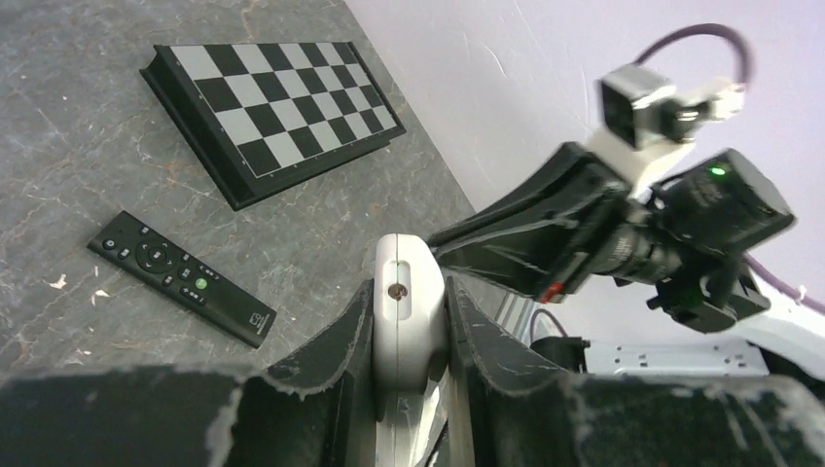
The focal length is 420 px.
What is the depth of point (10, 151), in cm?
29.4
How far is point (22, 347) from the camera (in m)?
0.261
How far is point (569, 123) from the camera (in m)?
0.710
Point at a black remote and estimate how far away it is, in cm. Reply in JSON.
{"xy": [127, 242], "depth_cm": 31.6}
